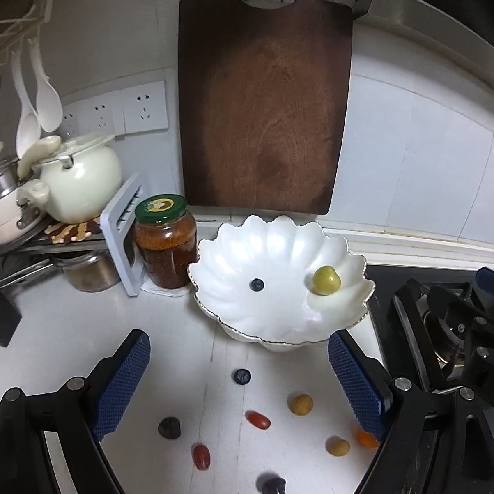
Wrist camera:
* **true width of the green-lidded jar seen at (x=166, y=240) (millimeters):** 96
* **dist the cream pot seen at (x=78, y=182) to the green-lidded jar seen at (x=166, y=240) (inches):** 6.6
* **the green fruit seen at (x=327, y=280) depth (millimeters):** 383
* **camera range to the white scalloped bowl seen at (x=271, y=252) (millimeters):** 482
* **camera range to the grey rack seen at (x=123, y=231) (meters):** 0.351
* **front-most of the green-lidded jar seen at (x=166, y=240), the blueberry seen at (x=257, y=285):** green-lidded jar
